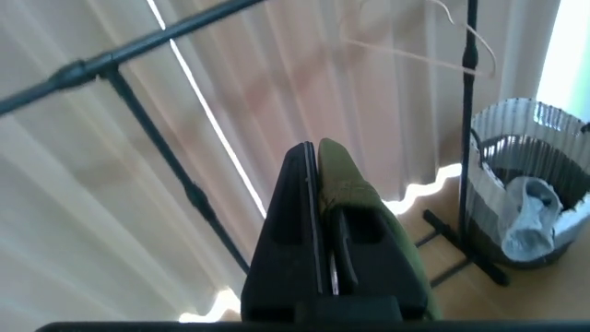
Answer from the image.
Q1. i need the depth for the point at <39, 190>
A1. 0.759 m

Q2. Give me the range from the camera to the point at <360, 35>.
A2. 0.864 m

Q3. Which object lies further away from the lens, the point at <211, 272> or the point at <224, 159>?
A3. the point at <211, 272>

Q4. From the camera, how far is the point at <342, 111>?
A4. 0.951 m

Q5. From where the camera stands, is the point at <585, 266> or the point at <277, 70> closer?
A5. the point at <277, 70>

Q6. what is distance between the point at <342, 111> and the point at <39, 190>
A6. 0.863 m

